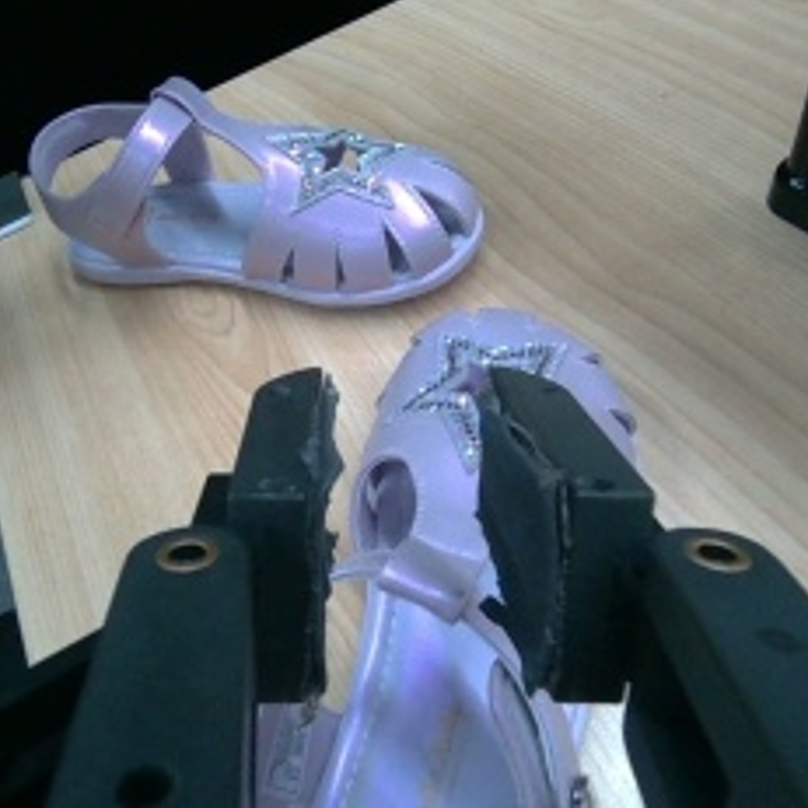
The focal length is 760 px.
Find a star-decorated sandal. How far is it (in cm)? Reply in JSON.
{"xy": [351, 232], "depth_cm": 25.0}
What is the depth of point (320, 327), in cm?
27.7
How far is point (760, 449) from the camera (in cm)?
20.7
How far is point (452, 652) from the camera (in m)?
0.169
